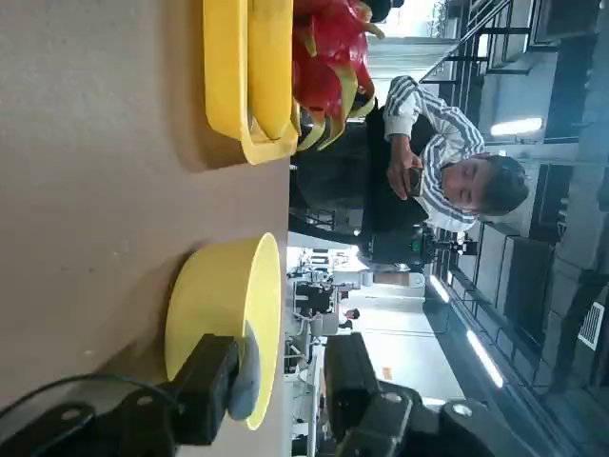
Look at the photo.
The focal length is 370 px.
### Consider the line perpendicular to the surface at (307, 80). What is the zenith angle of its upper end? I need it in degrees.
70 degrees.

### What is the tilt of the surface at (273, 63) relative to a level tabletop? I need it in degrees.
75 degrees.

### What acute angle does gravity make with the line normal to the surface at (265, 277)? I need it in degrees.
52 degrees.

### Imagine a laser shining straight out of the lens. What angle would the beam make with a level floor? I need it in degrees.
5 degrees.

